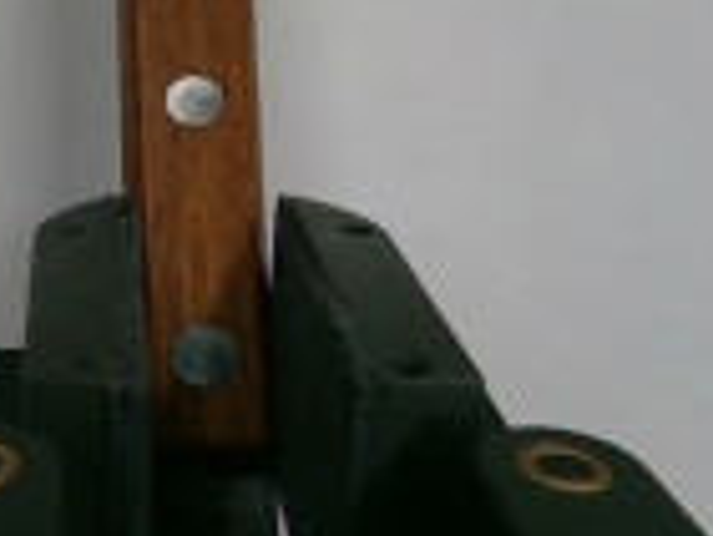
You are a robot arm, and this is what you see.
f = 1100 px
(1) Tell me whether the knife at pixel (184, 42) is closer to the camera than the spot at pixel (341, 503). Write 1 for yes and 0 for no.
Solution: 0
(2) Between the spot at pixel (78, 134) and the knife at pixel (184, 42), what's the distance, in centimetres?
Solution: about 4.3 centimetres
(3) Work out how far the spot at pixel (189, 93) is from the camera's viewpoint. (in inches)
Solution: about 3.8 inches
